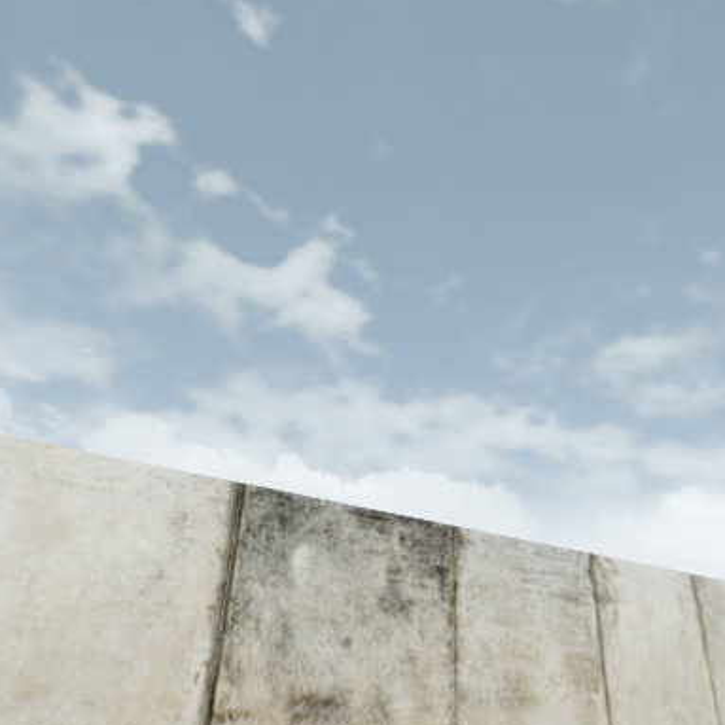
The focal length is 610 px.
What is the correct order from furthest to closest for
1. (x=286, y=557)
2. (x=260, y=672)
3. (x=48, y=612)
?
(x=286, y=557) → (x=260, y=672) → (x=48, y=612)

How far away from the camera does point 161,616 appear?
2376 millimetres

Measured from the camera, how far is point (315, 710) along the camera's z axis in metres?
2.56

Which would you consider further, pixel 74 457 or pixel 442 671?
pixel 442 671

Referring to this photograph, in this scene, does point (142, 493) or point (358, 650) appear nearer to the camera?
point (142, 493)

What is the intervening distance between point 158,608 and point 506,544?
6.48 ft

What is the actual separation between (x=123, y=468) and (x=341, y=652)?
4.06 ft

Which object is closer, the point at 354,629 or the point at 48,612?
the point at 48,612

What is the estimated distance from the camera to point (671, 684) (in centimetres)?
387

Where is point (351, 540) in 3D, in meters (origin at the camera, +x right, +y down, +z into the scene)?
(-0.04, 0.87, 2.94)

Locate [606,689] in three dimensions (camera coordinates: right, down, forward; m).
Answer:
(1.48, 1.98, 3.53)

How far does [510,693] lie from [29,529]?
2436 mm

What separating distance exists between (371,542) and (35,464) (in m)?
1.51

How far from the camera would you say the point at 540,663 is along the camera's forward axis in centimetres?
332

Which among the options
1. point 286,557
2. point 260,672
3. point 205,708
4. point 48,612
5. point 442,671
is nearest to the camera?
point 48,612

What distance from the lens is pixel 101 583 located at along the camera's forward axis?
2305 mm

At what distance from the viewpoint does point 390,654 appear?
2839 millimetres

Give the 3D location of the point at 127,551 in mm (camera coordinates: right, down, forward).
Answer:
(-881, 734, 2392)

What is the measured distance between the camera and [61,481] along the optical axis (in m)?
2.36

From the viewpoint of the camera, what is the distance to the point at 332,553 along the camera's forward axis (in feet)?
9.38

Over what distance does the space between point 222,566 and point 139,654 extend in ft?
1.39

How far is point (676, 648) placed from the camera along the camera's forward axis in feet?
13.3

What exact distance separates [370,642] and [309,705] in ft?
1.25
